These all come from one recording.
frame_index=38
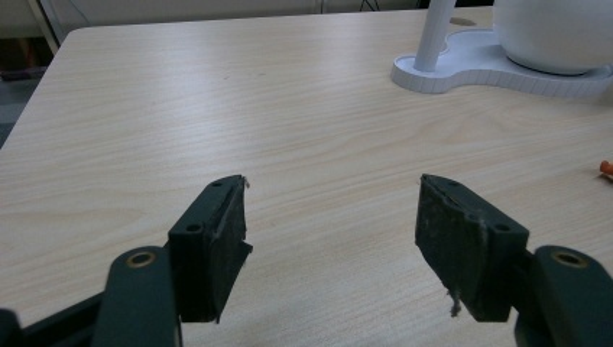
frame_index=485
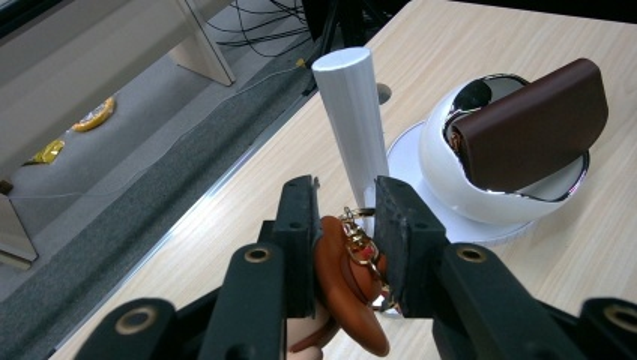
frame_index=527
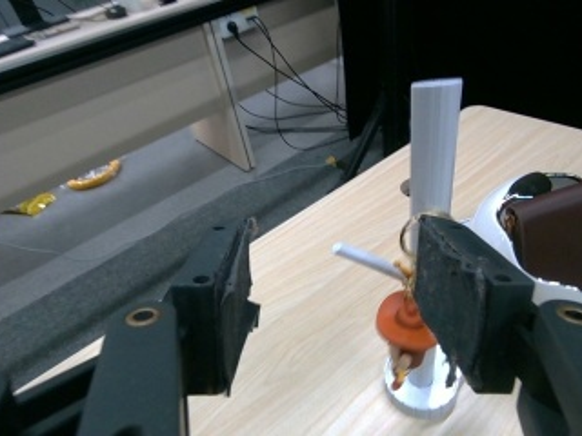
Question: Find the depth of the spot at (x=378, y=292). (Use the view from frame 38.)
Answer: 13.2 cm.

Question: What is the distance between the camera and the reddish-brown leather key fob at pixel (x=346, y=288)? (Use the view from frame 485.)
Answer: 8.5 cm.

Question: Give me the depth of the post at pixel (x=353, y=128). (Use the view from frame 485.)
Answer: 12.0 cm.

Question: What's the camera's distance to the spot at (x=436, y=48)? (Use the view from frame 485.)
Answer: 49.2 cm.

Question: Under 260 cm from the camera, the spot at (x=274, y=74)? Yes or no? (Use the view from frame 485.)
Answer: Yes.

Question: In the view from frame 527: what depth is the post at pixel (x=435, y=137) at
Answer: 16.6 cm.

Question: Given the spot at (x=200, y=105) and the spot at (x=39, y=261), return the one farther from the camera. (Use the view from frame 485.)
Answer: The spot at (x=200, y=105).

